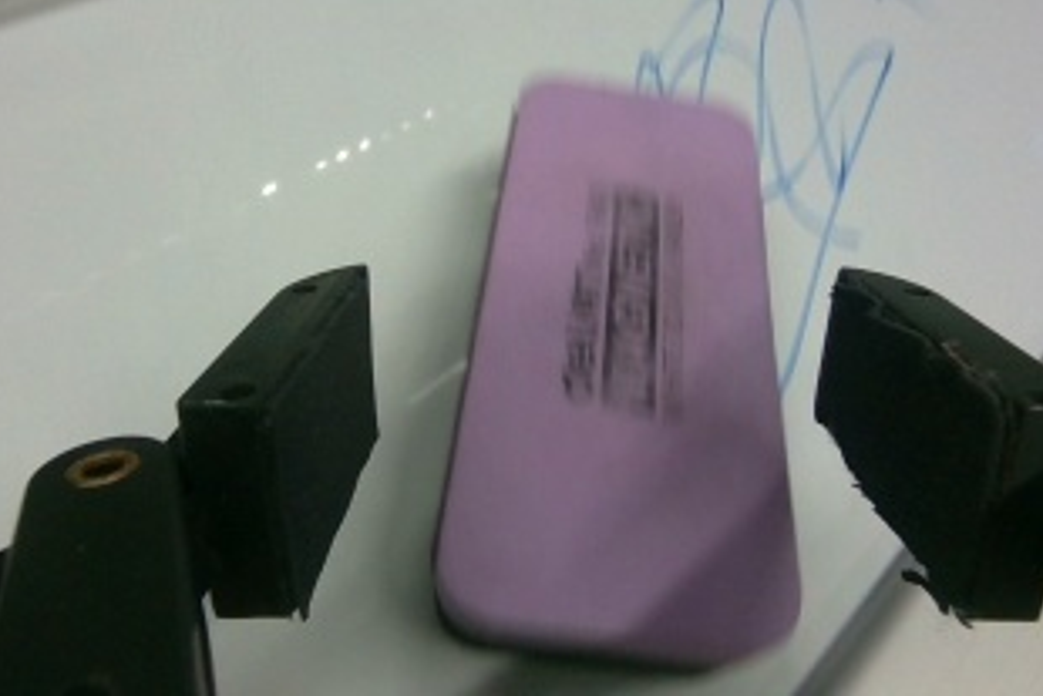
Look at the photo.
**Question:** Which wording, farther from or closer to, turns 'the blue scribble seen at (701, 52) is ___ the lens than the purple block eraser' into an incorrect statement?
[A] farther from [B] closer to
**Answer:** [B]

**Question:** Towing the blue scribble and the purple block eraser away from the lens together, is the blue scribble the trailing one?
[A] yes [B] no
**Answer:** [B]

